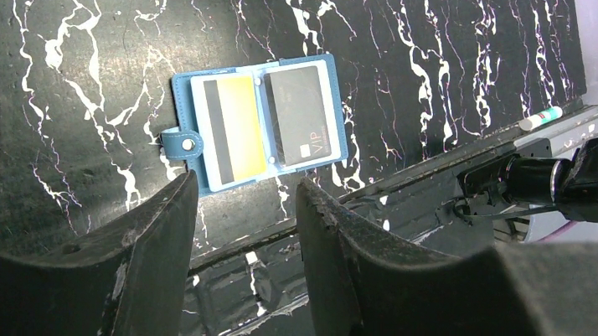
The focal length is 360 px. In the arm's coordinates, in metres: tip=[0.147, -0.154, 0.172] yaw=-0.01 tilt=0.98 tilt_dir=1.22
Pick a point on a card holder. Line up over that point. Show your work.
Card holder: pixel (188, 143)
Going straight down, the gripper lands at: (160, 164)
Offset right in the image ≈ 0.015 m
Offset up in the image ≈ 0.017 m
Image right, in the arm's axes = (cos(yaw), sin(yaw)) = (cos(-0.01), sin(-0.01)) = (1.000, -0.010)
Image up, in the arm's axes = (-sin(yaw), cos(yaw)) = (0.010, 1.000)
Move = offset right * image right + offset up * image up = 0.015 * (1.000, -0.010) + 0.017 * (0.010, 1.000) = (0.015, 0.017) m
New position = tip + move = (0.147, -0.154) + (0.015, 0.017) = (0.162, -0.137) m
Distance to move = sqrt(0.015^2 + 0.017^2) = 0.023 m
Lined up already (within 0.02 m)? 0.023 >= 0.02, so no
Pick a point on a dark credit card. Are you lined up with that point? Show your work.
Dark credit card: pixel (294, 92)
Going straight down, the gripper lands at: (160, 164)
Offset right in the image ≈ 0.116 m
Offset up in the image ≈ 0.063 m
Image right, in the arm's axes = (cos(yaw), sin(yaw)) = (cos(-0.01), sin(-0.01)) = (1.000, -0.010)
Image up, in the arm's axes = (-sin(yaw), cos(yaw)) = (0.010, 1.000)
Move = offset right * image right + offset up * image up = 0.116 * (1.000, -0.010) + 0.063 * (0.010, 1.000) = (0.117, 0.062) m
New position = tip + move = (0.147, -0.154) + (0.117, 0.062) = (0.264, -0.092) m
Distance to move = sqrt(0.117^2 + 0.062^2) = 0.132 m
Lined up (within 0.02 m)? 0.132 >= 0.02, so no
